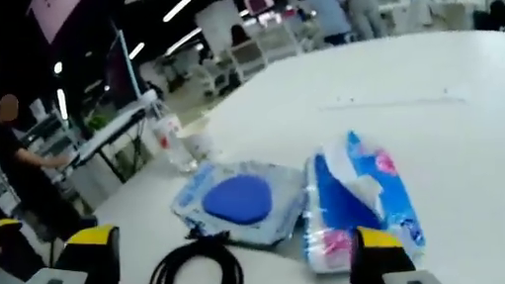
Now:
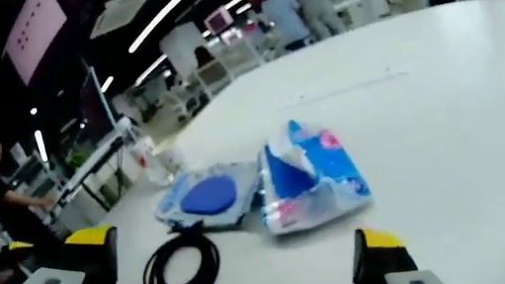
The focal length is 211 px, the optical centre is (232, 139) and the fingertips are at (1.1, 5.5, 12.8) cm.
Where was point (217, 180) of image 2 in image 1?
[250, 181]
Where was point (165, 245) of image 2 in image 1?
[178, 251]
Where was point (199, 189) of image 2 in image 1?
[226, 188]
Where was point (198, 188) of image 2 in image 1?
[225, 186]
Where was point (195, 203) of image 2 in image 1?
[220, 205]
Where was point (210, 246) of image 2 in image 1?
[233, 264]
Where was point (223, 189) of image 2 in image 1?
[256, 195]
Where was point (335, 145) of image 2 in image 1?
[391, 171]
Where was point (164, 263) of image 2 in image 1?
[175, 270]
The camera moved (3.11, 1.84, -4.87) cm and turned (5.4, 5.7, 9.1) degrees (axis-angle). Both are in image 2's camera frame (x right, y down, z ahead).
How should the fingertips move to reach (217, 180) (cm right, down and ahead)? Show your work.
Match in image 1: (250, 181)
Lens distortion: small
Corrected for the turn = (250, 181) rotated by (-5.4, -5.7, -9.1) degrees = (237, 200)
Shift in x = 237 - 217 = 20 px
Pixels from centre = 237 - 232 = 5 px
Depth = (focal length · move right - pixels from centre · move ahead) / shift = (211 · 3.11 - 5 · (-4.87)) / 20 = (656.21 - (-24.35)) / 20 = 680.56 / 20 = 34.0 cm
Right of the camera ≈ -2.4 cm
Down from the camera ≈ 6.8 cm
Offset = (right, down, depth) - fingertips = (-2.4, 6.8, 34.0) - (1.1, 5.5, 12.8) = (-3.5, 1.3, 21.2) cm
Between the fingers? no
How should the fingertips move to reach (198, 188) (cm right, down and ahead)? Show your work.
Match in image 1: (225, 186)
Lens distortion: small
Corrected for the turn = (225, 186) rotated by (-5.4, -5.7, -9.1) degrees = (213, 210)
Shift in y = 210 - 188 = 22 px
Pixels from centre = 210 - 139 = 71 px
Depth = (focal length · move down - pixels from centre · move ahead) / shift = (211 · 1.84 - 71 · (-4.87)) / 22 = (388.24 - (-345.77)) / 22 = 734.01 / 22 = 33.4 cm
Right of the camera ≈ -5.6 cm
Down from the camera ≈ 8.1 cm
Offset = (right, down, depth) - fingertips = (-5.6, 8.1, 33.4) - (1.1, 5.5, 12.8) = (-6.7, 2.6, 20.6) cm
Between the fingers? no
